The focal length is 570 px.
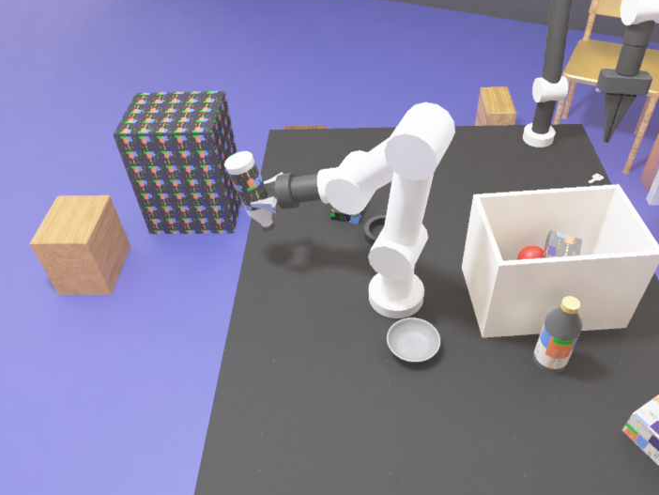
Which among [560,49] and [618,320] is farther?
[560,49]

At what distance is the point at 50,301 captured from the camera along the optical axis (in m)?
2.456

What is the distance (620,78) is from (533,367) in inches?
24.62

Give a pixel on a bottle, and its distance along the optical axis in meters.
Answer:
(250,187), 1.215 meters

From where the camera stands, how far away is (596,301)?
113.1cm

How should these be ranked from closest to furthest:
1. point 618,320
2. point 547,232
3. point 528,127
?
point 618,320 < point 547,232 < point 528,127

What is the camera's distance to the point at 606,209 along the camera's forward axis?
1.221 m

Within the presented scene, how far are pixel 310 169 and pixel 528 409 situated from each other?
0.875 meters

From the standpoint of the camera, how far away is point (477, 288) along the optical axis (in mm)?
1211

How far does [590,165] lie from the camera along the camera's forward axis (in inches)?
62.35

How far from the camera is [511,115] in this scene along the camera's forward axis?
2.732 metres

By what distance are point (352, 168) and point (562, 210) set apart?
0.463 meters

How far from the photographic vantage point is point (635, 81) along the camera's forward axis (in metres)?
1.191

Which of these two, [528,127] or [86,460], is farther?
[86,460]

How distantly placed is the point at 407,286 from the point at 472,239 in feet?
0.559

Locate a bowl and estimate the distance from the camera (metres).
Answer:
(413, 339), 1.199 metres

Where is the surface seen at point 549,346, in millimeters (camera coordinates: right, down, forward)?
(414, 185, 1084)

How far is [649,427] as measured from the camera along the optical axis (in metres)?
0.978

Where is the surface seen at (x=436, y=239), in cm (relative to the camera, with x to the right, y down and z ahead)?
(26.4, -1.9, 140.9)
